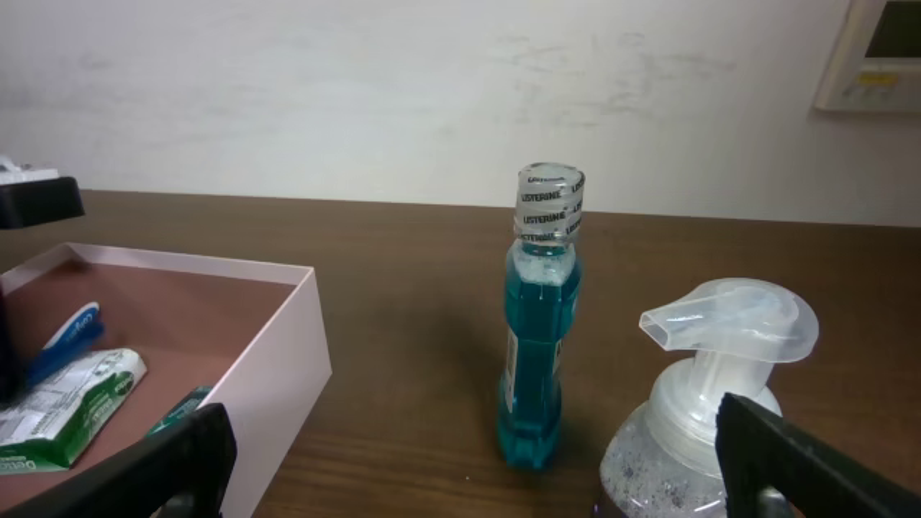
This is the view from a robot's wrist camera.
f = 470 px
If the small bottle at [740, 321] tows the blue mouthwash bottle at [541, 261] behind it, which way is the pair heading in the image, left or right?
right
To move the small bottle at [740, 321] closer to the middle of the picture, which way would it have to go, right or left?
left
